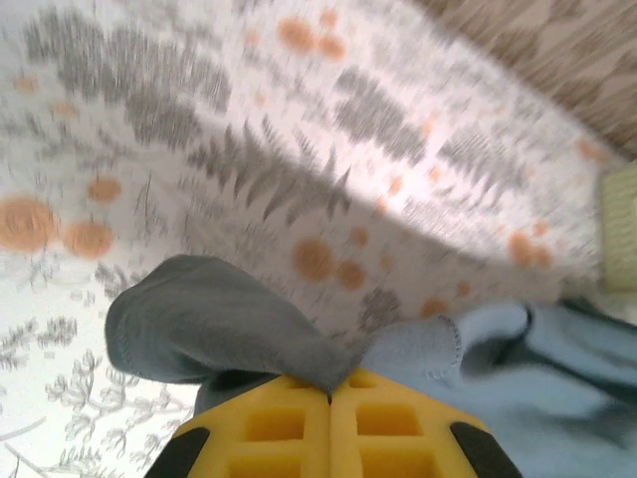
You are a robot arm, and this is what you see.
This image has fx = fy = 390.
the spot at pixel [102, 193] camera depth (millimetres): 286
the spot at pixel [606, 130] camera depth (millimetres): 660
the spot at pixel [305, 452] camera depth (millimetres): 58
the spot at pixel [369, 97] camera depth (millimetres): 431
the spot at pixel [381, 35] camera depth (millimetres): 464
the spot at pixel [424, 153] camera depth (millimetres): 447
